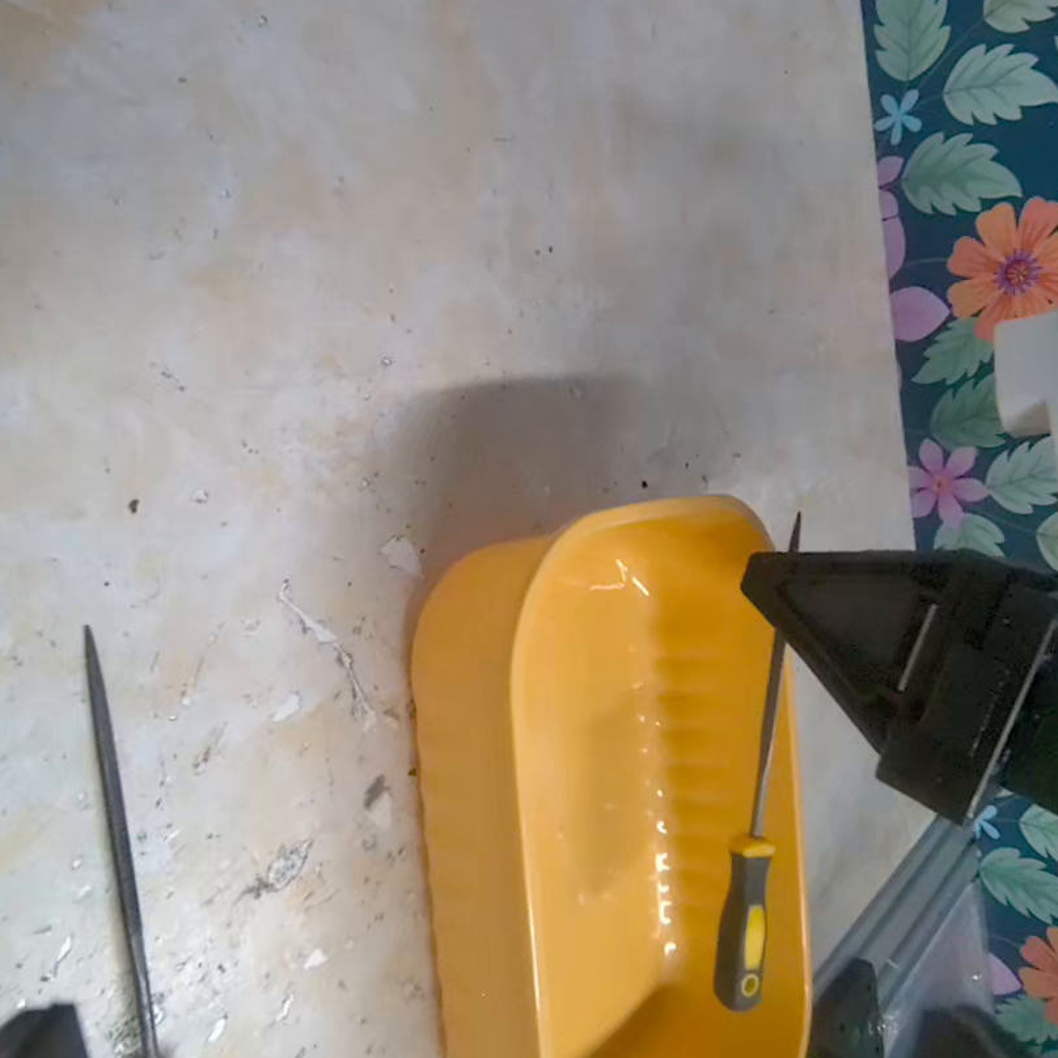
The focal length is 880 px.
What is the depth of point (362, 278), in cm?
30.0
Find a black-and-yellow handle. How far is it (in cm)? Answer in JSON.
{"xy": [750, 857], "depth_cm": 32.4}
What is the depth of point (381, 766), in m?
0.301
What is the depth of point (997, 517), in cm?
64.7
